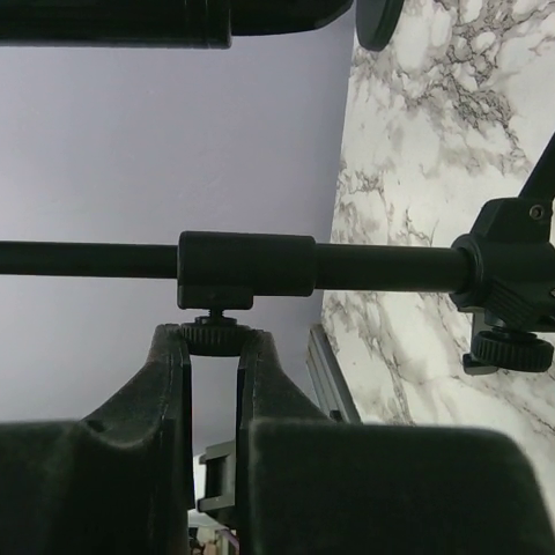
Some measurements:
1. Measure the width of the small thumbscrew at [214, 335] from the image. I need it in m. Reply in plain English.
Width-wise, the small thumbscrew at [214, 335] comes in at 0.011 meters.
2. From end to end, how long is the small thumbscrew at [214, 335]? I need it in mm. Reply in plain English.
The true length of the small thumbscrew at [214, 335], not its pixel size, is 19 millimeters.
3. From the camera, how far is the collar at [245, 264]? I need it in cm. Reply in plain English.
The estimated depth of the collar at [245, 264] from the camera is 13.0 centimeters.
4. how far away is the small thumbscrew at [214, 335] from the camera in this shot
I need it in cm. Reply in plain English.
From the lens, the small thumbscrew at [214, 335] is about 12.7 centimeters away.
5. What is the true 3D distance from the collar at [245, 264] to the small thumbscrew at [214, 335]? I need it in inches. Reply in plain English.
A straight line from the collar at [245, 264] to the small thumbscrew at [214, 335] would be 0.9 inches long.
